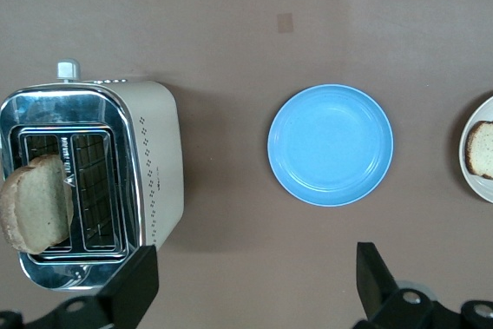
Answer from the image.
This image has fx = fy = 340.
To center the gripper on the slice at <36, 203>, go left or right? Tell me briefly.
Pretty sure it's left.
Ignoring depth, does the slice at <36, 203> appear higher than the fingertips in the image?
Yes.
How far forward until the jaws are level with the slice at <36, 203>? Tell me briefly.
Close to 19.6 centimeters.
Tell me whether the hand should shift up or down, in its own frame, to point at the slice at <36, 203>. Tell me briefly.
You'd move down.
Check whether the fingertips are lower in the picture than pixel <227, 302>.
No.
